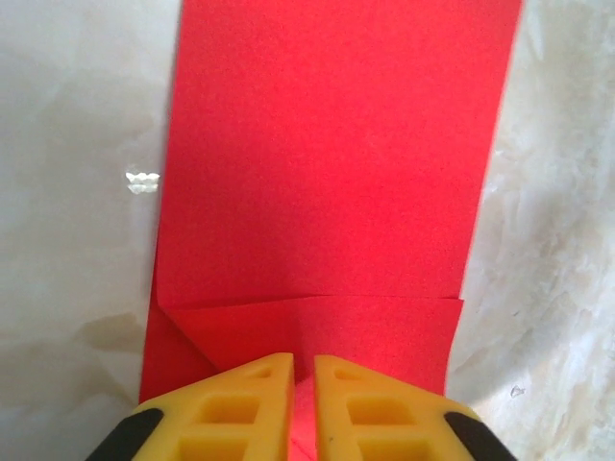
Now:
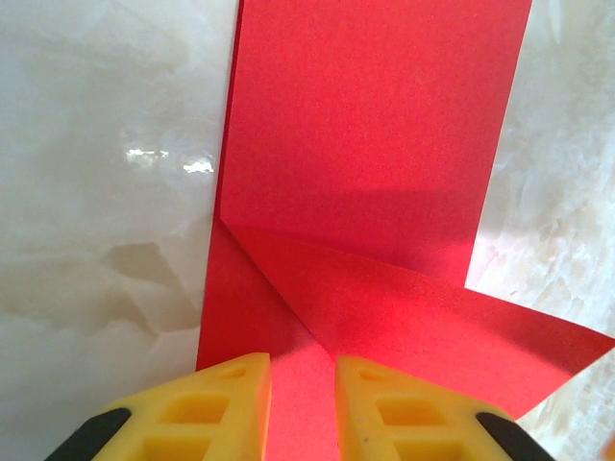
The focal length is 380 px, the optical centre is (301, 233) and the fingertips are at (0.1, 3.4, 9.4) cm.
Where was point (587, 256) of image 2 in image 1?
[591, 267]
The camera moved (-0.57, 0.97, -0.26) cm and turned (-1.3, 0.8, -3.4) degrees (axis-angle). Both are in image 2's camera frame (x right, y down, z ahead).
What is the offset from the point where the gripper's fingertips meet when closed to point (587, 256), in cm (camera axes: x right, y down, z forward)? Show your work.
Match in image 1: (591, 267)
Lens distortion: small
Corrected for the turn = (591, 267) rotated by (1.3, -0.8, 3.4) degrees = (580, 275)
Parallax in y = 275 - 256 = 19 px
Pixels from centre = 275 - 233 = 42 px
Depth = (focal length * move down - pixels from centre * move ahead) / parallax = (380 * 0.97 - 42 * (-0.26)) / 19 = (368.6 - (-10.92)) / 19 = 379.52 / 19 = 20.0 cm
Right of the camera: about 15.3 cm
Down from the camera: about 1.2 cm
From the fingertips = (right, down, depth) - fingertips = (15.3, 1.2, 20.0) - (0.1, 3.4, 9.4) = (15.2, -2.2, 10.6) cm
Would closing now pinch that exact spot? no
